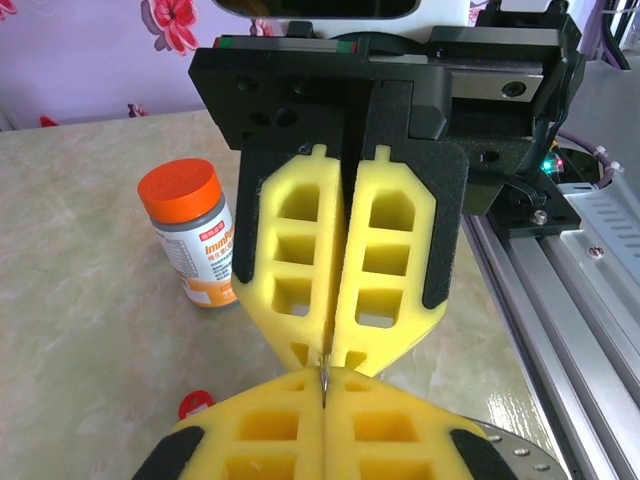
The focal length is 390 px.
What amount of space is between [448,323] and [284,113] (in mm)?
218

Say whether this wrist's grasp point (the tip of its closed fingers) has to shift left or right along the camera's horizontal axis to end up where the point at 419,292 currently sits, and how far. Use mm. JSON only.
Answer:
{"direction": "right", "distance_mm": 23}

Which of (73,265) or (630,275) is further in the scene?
(73,265)

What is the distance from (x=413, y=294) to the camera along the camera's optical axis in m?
0.09

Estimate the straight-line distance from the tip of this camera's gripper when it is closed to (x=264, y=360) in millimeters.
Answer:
189

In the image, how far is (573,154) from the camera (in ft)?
1.38

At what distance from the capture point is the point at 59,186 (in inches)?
19.61

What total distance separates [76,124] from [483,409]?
2.385 feet

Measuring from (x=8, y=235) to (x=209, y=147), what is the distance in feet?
0.82

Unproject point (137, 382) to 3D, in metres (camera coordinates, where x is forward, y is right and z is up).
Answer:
(0.269, -0.126, -0.099)

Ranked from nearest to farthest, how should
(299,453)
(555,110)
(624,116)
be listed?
(299,453), (555,110), (624,116)

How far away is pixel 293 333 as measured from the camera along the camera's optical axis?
0.10m

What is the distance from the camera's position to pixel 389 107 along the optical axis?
9.7 centimetres

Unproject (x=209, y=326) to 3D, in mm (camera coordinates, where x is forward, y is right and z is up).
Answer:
(300, -85, -66)

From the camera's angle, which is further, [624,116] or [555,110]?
[624,116]

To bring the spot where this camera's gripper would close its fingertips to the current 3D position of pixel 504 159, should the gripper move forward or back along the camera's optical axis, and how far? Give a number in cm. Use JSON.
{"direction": "forward", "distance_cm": 3.1}

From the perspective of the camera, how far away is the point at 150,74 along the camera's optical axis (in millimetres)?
662

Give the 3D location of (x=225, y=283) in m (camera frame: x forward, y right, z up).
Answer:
(0.295, -0.071, -0.033)

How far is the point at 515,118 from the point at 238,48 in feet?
0.28

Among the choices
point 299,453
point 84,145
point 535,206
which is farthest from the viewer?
point 84,145

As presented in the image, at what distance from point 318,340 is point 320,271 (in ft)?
0.06

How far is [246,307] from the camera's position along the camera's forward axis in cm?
10.2

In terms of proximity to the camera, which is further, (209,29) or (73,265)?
(209,29)

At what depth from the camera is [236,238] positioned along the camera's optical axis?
102 millimetres

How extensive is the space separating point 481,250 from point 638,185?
17.5 centimetres

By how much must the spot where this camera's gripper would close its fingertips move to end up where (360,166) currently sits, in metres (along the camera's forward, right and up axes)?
(0.002, 0.009, 0.048)

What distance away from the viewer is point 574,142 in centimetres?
42.7
